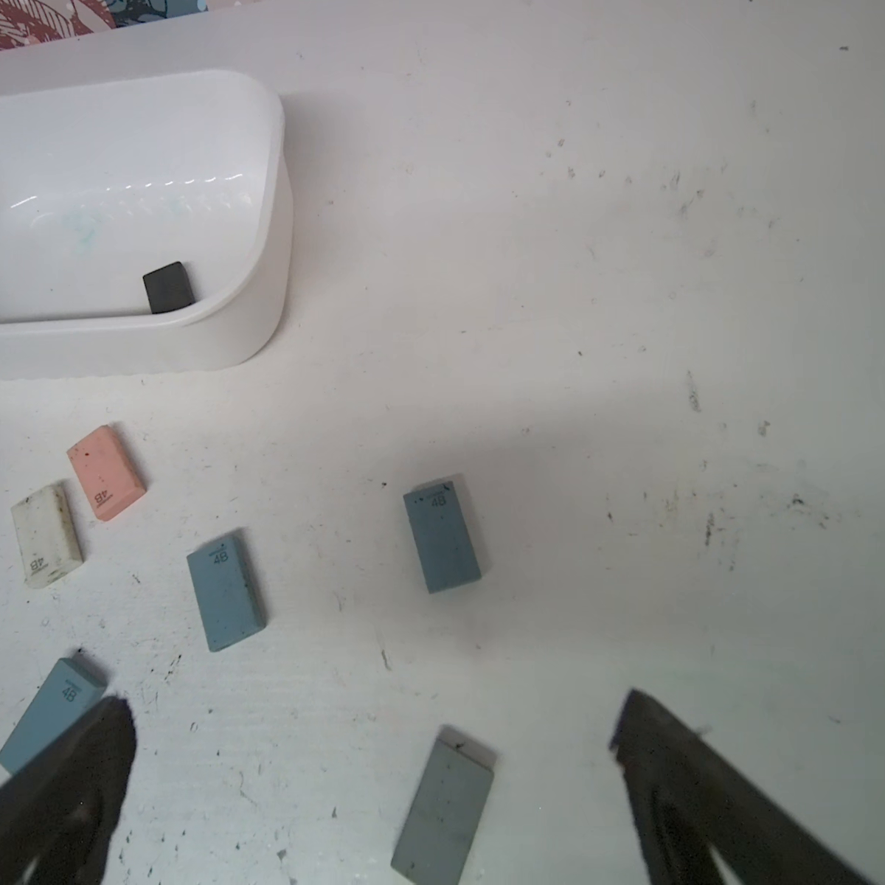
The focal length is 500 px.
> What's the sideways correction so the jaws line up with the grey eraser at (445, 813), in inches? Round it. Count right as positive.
+1
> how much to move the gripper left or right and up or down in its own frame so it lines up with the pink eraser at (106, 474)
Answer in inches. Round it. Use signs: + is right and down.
[-6, +2]
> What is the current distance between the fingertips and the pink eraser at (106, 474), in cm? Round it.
22
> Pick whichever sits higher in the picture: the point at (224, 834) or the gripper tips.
the gripper tips
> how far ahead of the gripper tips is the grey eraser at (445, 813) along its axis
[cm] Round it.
5
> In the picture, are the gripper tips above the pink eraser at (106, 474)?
no
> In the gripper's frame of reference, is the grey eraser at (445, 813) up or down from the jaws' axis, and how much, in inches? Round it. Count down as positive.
+5
